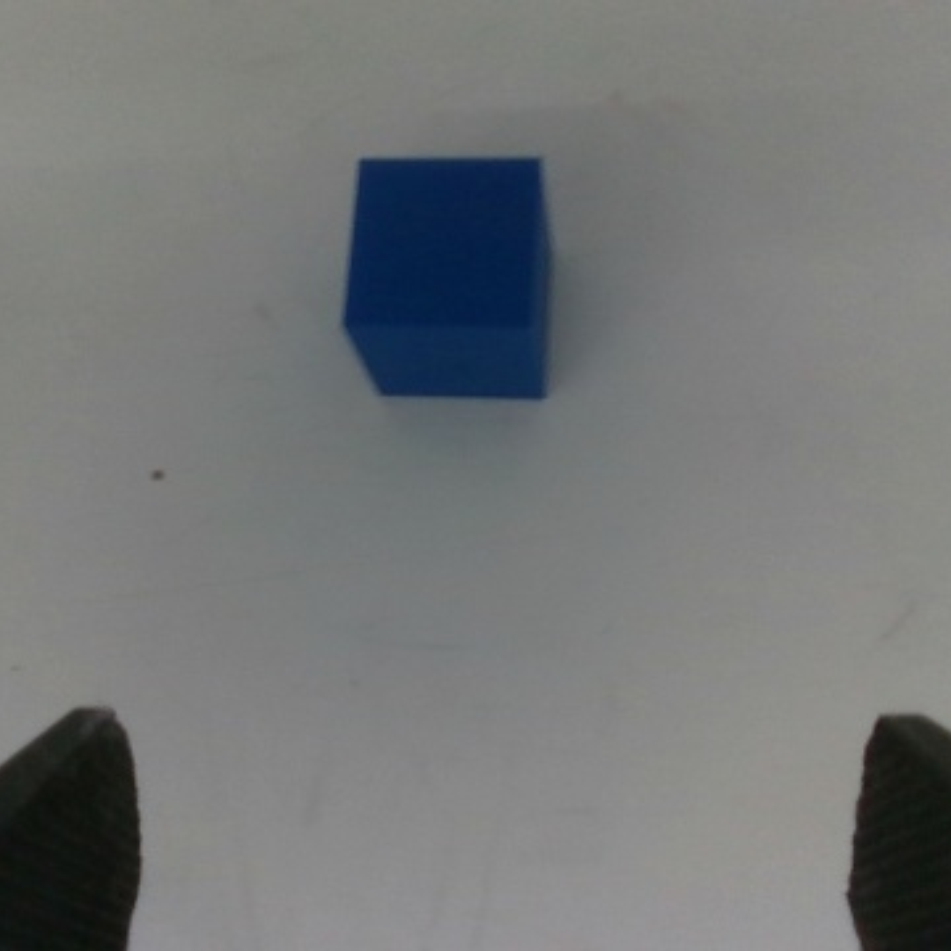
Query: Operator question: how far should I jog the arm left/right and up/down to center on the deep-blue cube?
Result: Left 0.2 cm, up 1.0 cm
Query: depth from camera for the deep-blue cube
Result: 31.6 cm
